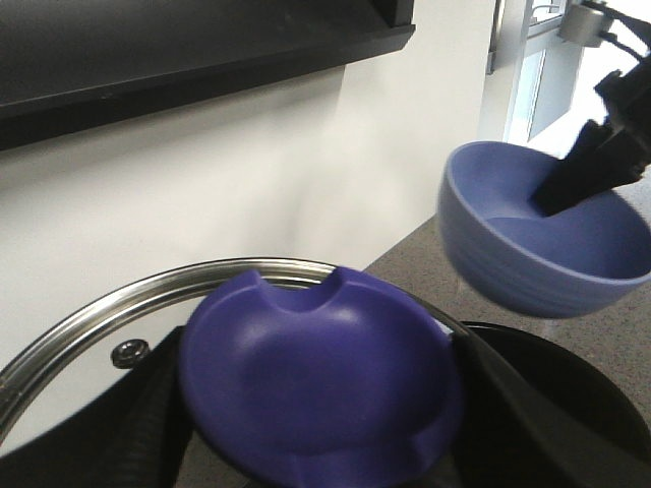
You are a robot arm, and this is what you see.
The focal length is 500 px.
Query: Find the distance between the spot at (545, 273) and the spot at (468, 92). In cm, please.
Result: 56.4 cm
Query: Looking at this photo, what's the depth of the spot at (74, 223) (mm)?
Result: About 332 mm.
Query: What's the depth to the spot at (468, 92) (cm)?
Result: Around 77.9 cm.
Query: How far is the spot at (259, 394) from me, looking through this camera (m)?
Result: Roughly 0.094 m.
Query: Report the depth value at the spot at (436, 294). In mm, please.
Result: That's 634 mm.
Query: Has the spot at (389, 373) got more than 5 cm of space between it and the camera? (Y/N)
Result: Y
